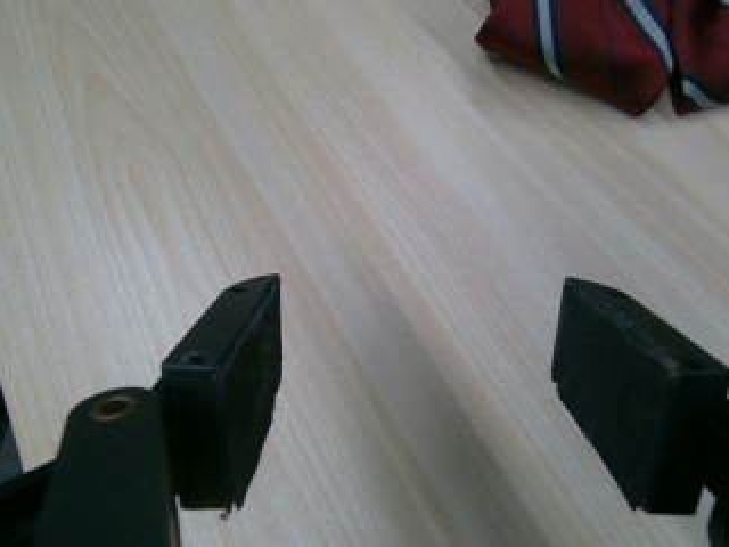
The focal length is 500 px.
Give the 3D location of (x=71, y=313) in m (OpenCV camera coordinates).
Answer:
(-0.102, 0.014, 0.173)

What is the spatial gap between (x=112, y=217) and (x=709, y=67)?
0.704 ft

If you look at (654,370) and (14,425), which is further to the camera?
(14,425)

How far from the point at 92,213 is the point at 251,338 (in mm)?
137

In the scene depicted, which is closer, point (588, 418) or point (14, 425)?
point (588, 418)

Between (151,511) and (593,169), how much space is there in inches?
6.48

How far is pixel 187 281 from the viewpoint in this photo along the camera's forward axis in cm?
17.2

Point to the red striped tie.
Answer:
(673,46)

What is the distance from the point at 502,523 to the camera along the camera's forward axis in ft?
0.44

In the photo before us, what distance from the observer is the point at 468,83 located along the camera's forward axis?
186 millimetres

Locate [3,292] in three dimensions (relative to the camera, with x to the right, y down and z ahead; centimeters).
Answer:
(-13.0, 0.7, 17.9)

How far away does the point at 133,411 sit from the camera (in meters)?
0.07

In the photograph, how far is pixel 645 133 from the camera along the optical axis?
170mm

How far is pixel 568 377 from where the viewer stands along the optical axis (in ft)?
0.31

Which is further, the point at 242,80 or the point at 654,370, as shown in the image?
the point at 242,80

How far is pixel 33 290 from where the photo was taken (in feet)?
0.58

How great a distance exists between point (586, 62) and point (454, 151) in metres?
0.05

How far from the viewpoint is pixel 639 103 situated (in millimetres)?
167
